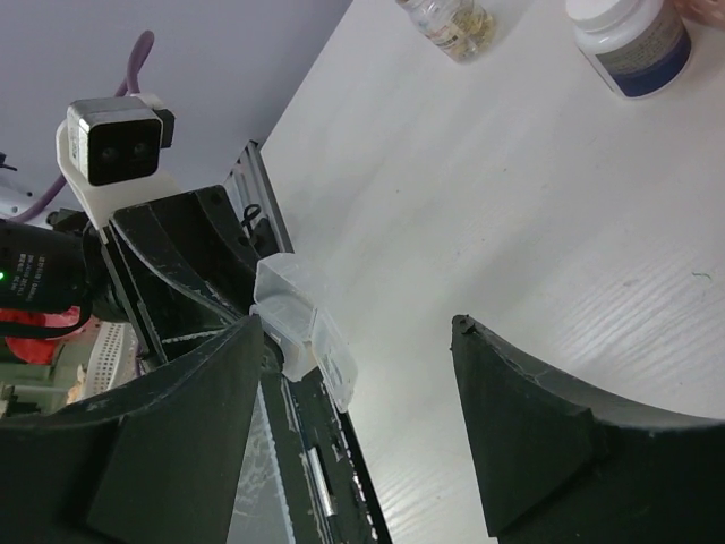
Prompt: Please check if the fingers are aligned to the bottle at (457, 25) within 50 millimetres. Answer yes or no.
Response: No

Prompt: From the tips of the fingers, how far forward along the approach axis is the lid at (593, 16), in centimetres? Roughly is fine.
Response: 19 centimetres

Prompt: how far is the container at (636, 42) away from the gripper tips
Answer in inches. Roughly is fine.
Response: 10 inches

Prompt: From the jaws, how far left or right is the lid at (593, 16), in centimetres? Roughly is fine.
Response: 13 centimetres to the right

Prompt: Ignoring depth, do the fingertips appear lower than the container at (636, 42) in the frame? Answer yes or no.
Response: Yes

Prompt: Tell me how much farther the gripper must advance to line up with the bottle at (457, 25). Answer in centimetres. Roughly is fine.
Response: 35 centimetres

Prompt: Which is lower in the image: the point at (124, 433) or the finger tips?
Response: The point at (124, 433)

